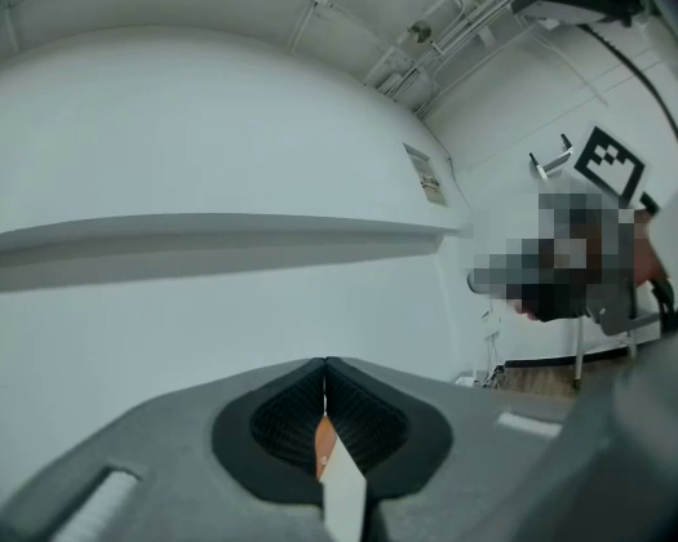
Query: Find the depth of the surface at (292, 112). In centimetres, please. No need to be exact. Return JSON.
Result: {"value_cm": 77}
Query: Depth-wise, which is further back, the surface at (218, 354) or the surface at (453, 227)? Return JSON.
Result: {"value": "surface at (453, 227)"}
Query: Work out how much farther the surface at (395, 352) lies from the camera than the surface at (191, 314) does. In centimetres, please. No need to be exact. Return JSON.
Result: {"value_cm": 43}
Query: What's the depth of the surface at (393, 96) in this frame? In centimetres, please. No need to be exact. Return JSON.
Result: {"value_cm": 159}
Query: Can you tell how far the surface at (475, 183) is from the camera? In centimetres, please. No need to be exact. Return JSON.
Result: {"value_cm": 162}
